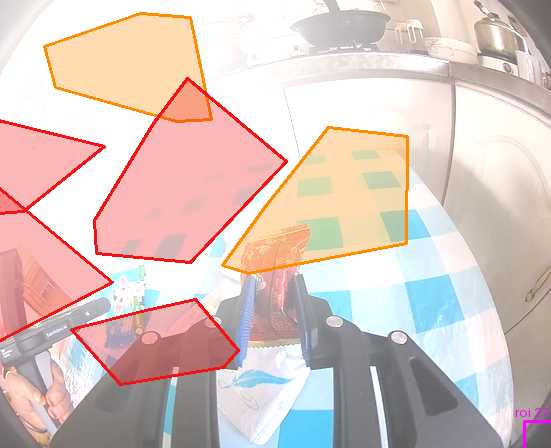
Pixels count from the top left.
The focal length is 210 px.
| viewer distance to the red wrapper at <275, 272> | 115 millimetres |
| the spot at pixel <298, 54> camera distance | 362 millimetres |
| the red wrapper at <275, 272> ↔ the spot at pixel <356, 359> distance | 68 millimetres |
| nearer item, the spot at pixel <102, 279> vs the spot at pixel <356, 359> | the spot at pixel <356, 359> |
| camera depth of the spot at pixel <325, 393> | 123 millimetres |
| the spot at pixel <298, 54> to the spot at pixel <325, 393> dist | 576 millimetres |
